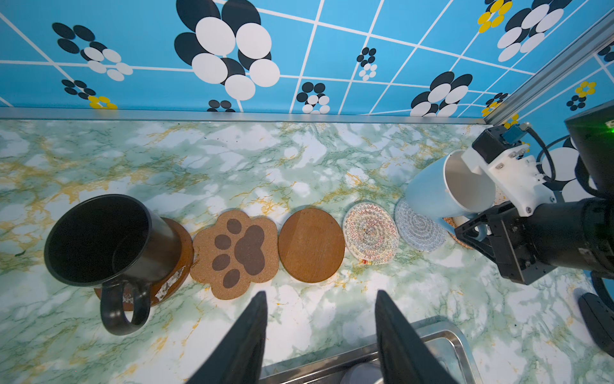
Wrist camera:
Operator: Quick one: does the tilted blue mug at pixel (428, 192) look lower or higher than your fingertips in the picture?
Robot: The tilted blue mug at pixel (428, 192) is higher in the picture.
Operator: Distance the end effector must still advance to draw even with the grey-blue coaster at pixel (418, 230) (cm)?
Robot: I'd say 26.1 centimetres.
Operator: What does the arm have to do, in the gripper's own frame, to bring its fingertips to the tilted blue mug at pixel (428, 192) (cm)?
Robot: Move the gripper 16.0 centimetres right, 6.7 centimetres down and 20.7 centimetres forward.
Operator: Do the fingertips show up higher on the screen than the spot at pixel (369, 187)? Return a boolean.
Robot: False.
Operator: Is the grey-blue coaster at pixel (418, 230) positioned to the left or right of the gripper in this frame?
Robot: Should be right.
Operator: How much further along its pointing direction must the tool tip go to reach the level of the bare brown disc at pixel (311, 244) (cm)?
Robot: Around 20.4 centimetres to go.
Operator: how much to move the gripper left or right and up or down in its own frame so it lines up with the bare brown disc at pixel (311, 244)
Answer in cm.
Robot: To line the gripper up with the bare brown disc at pixel (311, 244) in its own frame, it should move 0.8 centimetres left and 15.5 centimetres down.
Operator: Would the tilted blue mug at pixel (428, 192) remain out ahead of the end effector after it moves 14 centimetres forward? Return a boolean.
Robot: True
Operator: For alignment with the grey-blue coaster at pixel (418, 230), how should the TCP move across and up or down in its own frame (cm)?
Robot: Go 19.2 centimetres right and 17.5 centimetres down.
